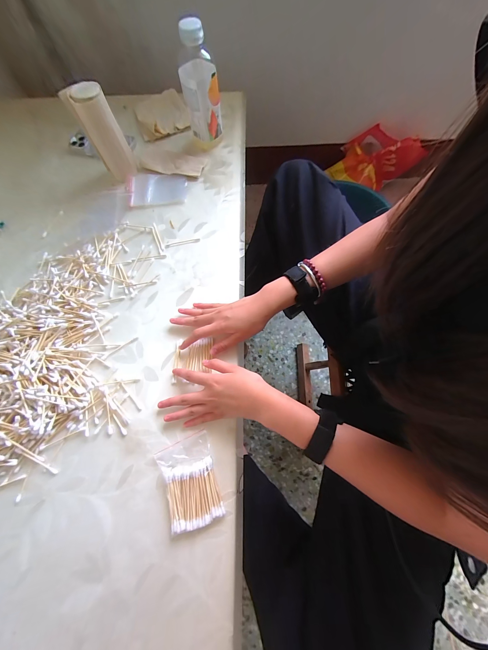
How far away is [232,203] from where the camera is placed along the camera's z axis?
0.48 meters

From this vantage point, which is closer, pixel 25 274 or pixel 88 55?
pixel 25 274

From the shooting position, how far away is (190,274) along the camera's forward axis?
1.443 ft

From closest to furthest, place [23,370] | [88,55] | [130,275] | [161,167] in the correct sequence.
[23,370], [130,275], [161,167], [88,55]

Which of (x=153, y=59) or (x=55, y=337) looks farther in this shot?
(x=153, y=59)

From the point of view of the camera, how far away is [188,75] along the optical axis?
16.22 inches

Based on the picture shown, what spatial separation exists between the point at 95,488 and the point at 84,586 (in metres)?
0.10

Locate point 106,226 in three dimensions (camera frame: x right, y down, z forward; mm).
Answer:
(-273, -195, 468)

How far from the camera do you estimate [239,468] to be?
334mm

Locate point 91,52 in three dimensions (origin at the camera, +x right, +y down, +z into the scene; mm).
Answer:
(-397, -711, 617)

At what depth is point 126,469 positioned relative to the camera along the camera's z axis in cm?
33.8

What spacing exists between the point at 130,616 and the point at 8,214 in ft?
2.33

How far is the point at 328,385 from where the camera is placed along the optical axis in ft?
2.48

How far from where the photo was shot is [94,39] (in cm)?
58.0

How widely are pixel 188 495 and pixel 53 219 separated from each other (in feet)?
1.86

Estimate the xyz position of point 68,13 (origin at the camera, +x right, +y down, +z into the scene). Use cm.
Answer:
(-38.5, -68.5, 51.9)

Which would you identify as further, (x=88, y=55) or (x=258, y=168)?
(x=258, y=168)

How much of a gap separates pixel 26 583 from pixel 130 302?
1.291 feet

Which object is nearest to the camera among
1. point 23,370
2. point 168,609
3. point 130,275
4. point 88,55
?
point 168,609

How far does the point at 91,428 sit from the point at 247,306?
0.967 ft

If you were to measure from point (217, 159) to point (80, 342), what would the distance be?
462 mm

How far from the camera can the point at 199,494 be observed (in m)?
0.32

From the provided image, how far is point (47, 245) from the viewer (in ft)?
1.53
